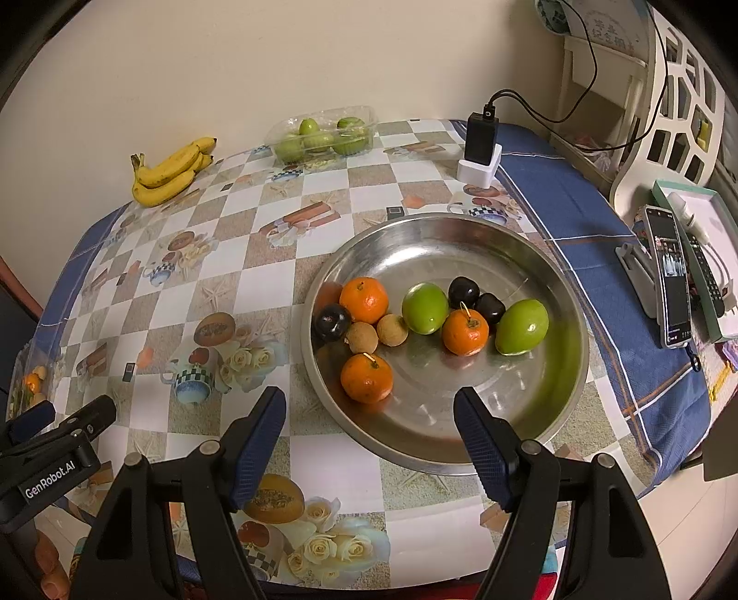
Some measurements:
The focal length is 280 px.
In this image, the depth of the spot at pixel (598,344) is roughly 20.8 centimetres.
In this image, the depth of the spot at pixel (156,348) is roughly 26.1 centimetres.
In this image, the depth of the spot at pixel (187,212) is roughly 39.8 centimetres.
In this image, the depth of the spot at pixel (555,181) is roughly 35.1 centimetres.
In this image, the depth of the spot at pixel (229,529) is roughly 4.4 centimetres.
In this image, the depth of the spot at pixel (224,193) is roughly 40.7 centimetres.
